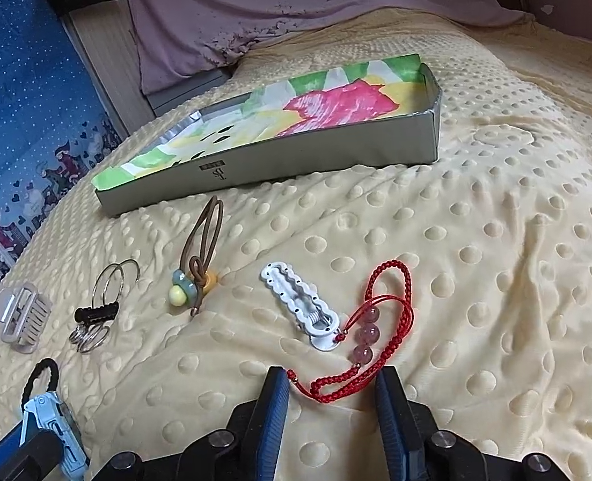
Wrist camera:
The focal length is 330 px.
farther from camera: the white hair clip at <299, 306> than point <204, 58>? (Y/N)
N
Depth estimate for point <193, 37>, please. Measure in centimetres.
124.9 cm
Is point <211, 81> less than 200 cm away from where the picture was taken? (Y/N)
Y
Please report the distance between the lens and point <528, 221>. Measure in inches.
5.3 in
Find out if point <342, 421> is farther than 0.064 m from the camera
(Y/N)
Y
